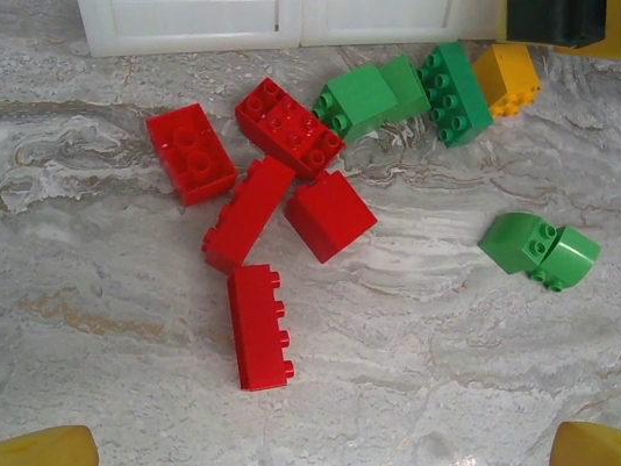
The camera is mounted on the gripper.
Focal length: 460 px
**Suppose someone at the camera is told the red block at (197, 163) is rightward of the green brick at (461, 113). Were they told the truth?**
No.

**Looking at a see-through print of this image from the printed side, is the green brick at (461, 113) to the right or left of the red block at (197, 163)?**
Right.

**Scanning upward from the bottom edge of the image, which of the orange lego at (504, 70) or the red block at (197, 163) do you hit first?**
The red block.

